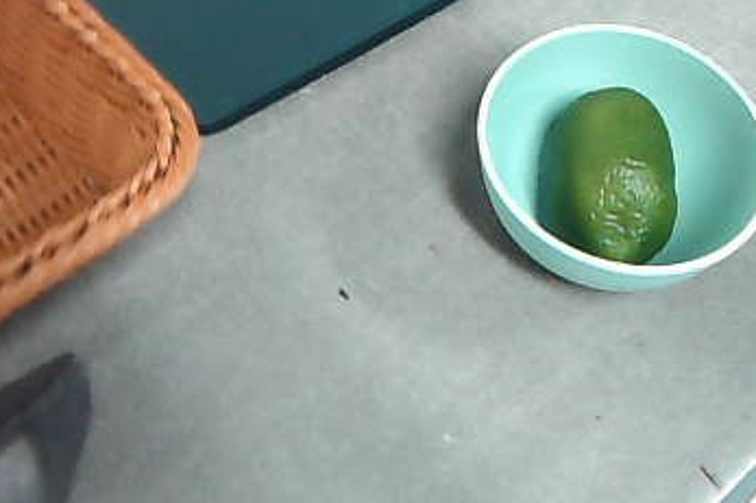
The width across the dull green avocado works out to 6 centimetres.
